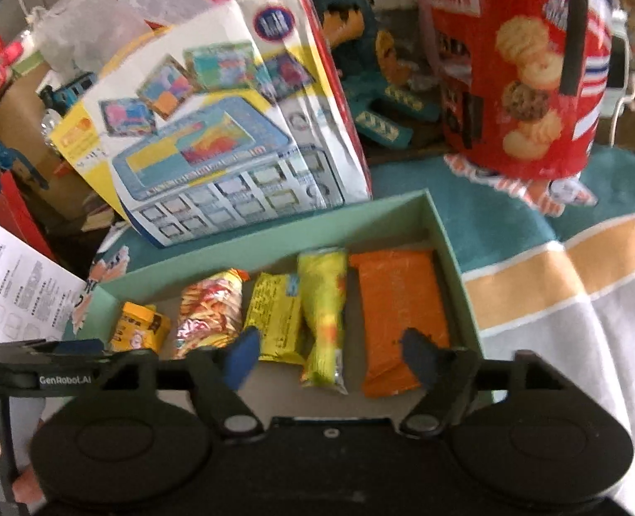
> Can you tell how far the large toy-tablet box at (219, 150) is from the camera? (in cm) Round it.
I'd say 27 centimetres.
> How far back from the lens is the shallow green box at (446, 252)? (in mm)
The depth is 194 millimetres.
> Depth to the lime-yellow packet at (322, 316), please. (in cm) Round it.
Depth: 22 centimetres.
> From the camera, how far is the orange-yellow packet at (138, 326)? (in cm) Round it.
It's about 28 centimetres away.
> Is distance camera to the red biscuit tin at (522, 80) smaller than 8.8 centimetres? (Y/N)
N
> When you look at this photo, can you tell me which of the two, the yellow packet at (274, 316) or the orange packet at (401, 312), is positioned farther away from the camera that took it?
The yellow packet is the more distant one.
